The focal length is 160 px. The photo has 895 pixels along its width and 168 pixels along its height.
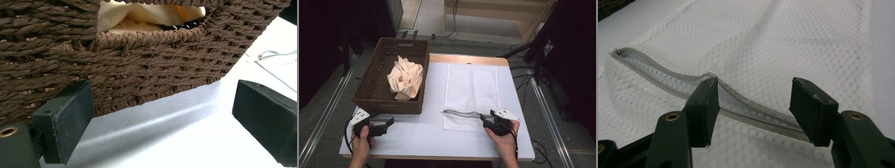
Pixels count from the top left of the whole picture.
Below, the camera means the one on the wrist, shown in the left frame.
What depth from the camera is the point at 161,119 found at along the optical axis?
15.4cm

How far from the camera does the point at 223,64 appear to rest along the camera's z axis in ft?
0.589

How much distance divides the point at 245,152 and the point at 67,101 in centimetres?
16.0

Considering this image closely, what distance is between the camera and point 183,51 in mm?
129

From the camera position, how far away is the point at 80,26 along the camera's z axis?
0.076 m

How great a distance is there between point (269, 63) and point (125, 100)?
27.2 cm

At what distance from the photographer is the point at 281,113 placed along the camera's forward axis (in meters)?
0.066

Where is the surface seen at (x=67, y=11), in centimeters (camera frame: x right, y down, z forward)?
(-3.5, -3.1, 6.7)

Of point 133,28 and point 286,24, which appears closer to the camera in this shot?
point 133,28

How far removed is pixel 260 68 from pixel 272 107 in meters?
0.233

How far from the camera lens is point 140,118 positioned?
149 millimetres

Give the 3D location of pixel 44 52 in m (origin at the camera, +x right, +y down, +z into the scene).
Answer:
(-0.052, -0.016, 0.078)

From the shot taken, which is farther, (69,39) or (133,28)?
(133,28)

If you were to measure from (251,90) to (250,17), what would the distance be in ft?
0.286

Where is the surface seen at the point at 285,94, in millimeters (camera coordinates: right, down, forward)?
(197, 15, 227)

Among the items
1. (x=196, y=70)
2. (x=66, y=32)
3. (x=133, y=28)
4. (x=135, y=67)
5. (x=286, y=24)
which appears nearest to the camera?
(x=66, y=32)

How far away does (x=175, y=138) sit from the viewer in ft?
0.472

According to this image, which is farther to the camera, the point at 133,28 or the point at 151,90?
the point at 133,28

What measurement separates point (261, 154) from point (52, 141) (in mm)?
177

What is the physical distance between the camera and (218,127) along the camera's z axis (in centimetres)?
16.2

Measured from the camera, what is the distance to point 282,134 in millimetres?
66

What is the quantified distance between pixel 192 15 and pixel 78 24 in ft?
0.505

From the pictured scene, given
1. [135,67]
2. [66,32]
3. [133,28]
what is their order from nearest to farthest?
[66,32]
[135,67]
[133,28]
